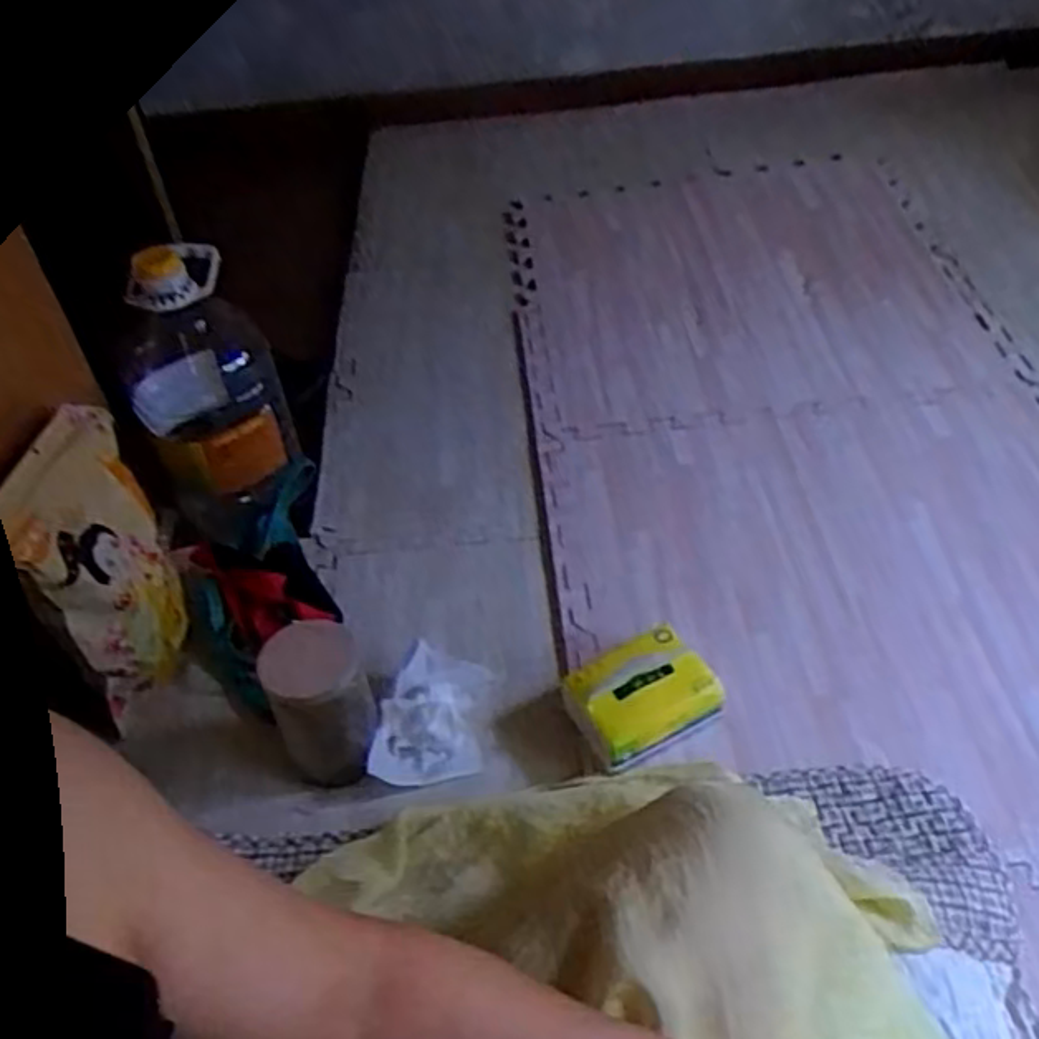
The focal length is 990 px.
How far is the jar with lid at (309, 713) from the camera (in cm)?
84.7
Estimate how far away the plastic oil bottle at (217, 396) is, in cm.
103.2
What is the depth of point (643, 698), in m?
0.828
